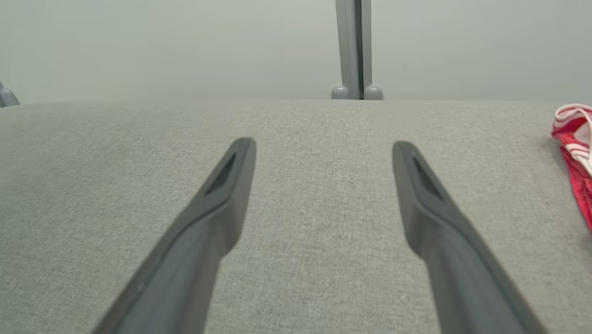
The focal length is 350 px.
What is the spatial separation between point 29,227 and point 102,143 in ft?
0.413

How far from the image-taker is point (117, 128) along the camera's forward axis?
44.6cm

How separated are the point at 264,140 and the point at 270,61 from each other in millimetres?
412

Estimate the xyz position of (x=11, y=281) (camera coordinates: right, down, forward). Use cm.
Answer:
(-20.7, 8.3, 27.4)

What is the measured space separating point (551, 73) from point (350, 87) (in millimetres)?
377

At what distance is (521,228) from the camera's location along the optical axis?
0.773 feet

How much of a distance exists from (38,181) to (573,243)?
46.8 cm

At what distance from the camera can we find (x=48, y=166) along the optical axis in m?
0.391

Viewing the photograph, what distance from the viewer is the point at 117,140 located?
41.6cm

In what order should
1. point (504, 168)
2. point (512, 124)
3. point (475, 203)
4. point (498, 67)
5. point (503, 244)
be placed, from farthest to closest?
point (498, 67)
point (512, 124)
point (504, 168)
point (475, 203)
point (503, 244)

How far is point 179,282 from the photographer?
0.067 m

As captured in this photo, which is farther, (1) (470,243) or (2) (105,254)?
(2) (105,254)

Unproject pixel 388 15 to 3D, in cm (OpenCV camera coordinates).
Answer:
(16.9, -28.0, 60.5)

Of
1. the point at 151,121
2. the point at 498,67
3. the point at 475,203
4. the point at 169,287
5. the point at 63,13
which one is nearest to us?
the point at 169,287

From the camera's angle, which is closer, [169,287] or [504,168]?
[169,287]

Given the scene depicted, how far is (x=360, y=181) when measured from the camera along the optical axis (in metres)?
0.296

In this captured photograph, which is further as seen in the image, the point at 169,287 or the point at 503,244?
the point at 503,244

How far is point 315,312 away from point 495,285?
168 mm

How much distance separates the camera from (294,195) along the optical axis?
11.52 inches

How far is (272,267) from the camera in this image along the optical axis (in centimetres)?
24.4

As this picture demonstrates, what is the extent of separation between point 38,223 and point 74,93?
0.781 m

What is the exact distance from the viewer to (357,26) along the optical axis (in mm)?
647

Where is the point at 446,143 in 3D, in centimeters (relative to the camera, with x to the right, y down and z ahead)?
(14.4, -2.3, 32.3)
